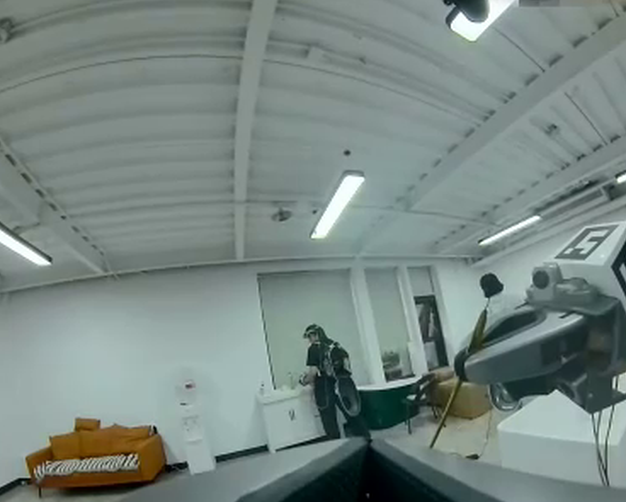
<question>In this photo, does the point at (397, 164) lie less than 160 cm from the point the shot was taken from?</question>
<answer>no</answer>
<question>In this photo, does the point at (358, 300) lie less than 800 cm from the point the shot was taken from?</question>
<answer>yes</answer>
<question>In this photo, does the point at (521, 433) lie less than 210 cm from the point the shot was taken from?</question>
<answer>yes</answer>
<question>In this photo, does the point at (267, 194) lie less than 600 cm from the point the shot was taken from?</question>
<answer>yes</answer>
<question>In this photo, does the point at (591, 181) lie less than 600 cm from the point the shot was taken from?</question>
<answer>yes</answer>
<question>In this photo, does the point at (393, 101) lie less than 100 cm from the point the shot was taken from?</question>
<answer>no</answer>
